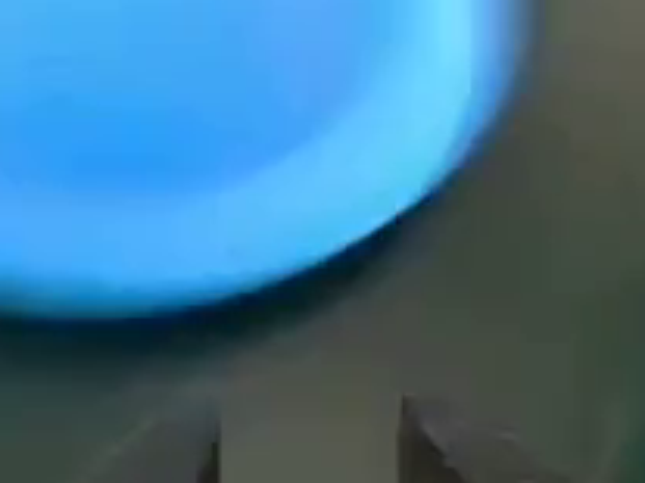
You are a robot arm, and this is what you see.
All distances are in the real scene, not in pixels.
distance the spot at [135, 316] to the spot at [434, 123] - 112 mm
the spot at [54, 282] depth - 258 mm
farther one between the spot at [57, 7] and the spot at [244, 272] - The spot at [57, 7]
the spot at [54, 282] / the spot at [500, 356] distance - 125 mm
